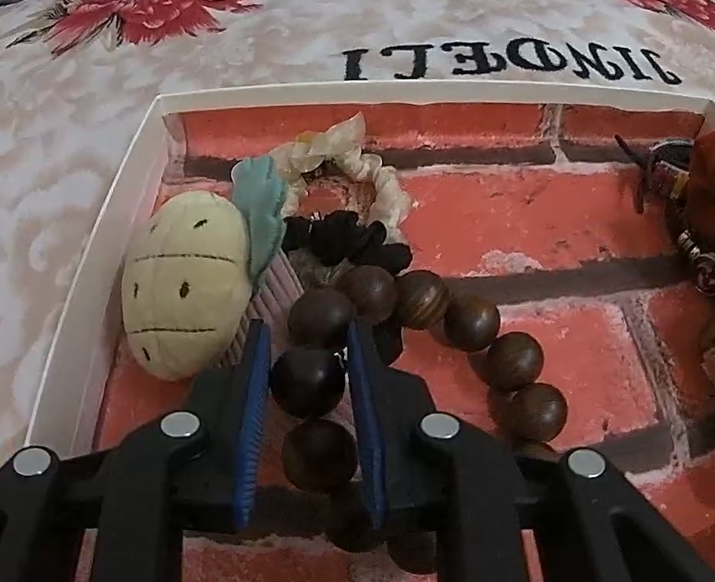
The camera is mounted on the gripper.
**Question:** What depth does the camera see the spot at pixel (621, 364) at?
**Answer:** about 6.4 inches

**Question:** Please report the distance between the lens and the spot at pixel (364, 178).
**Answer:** about 8.1 inches

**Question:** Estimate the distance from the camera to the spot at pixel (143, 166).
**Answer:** about 7.7 inches

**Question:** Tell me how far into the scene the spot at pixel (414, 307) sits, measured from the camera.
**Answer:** about 6.0 inches

